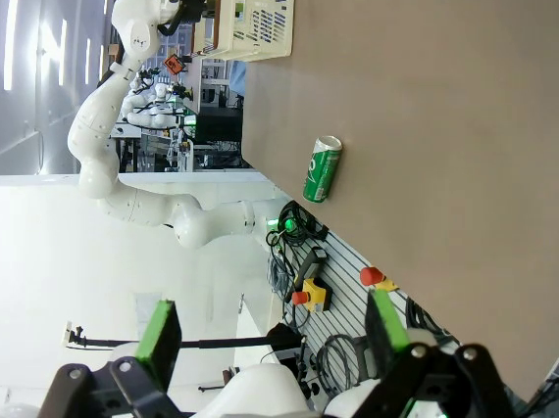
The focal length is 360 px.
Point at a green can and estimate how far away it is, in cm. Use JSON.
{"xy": [327, 153], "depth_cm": 66.3}
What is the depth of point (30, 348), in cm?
193.9
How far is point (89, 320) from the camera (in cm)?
198.1
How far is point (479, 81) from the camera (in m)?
0.356
